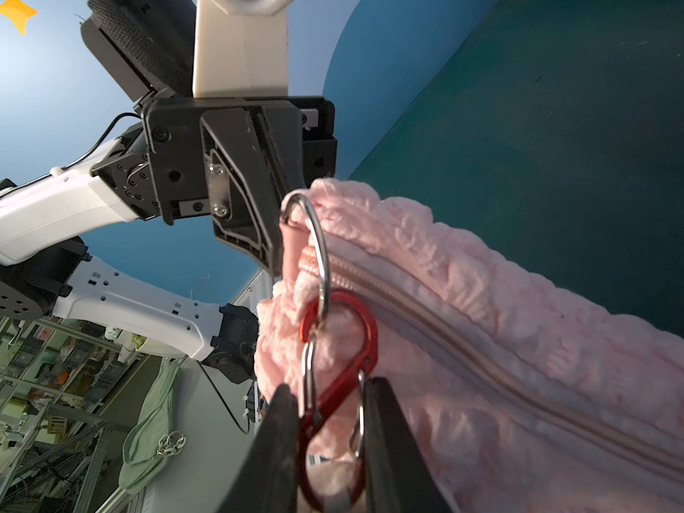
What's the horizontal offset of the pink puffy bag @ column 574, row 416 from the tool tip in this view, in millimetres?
right by 88 mm

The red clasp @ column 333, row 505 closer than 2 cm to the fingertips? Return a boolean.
false

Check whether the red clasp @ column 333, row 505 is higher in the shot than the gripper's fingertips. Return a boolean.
false

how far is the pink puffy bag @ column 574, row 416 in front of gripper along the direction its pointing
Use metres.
around 0.009 m

